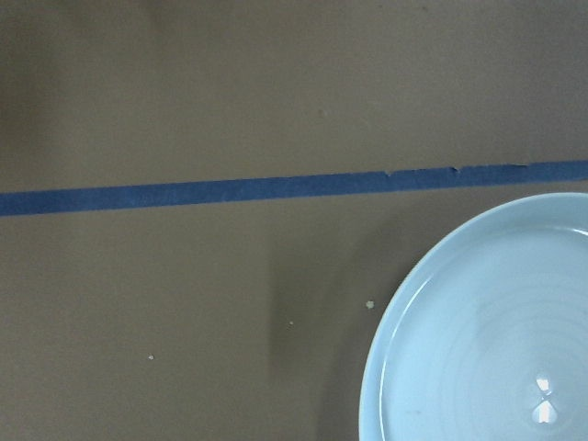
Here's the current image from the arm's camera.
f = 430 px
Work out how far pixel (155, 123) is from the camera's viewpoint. 183 millimeters
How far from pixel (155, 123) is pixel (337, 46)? 88 millimeters
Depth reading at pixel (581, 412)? 197 millimeters
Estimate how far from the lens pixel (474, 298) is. 192 millimeters
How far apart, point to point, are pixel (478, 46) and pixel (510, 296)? 117 millimeters
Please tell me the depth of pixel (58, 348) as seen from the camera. 175 millimeters
